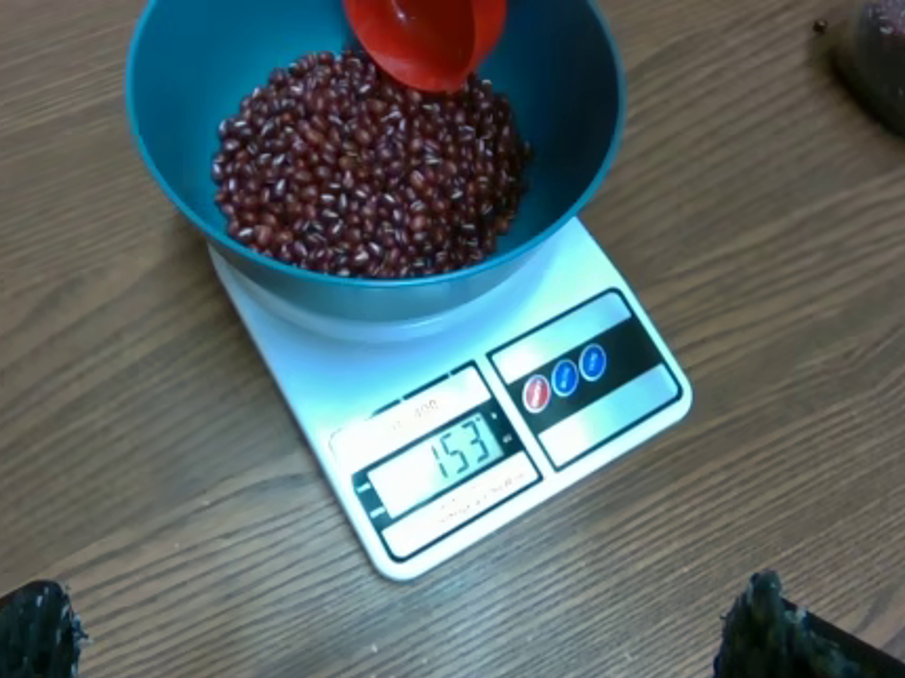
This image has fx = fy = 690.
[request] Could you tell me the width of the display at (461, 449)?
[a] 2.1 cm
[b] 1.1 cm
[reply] a
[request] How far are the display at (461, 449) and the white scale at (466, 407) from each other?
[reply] 1.7 cm.
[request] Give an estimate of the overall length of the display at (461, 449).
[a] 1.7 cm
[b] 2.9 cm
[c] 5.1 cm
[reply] c
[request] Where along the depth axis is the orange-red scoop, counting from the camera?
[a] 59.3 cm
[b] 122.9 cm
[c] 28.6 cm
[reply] c
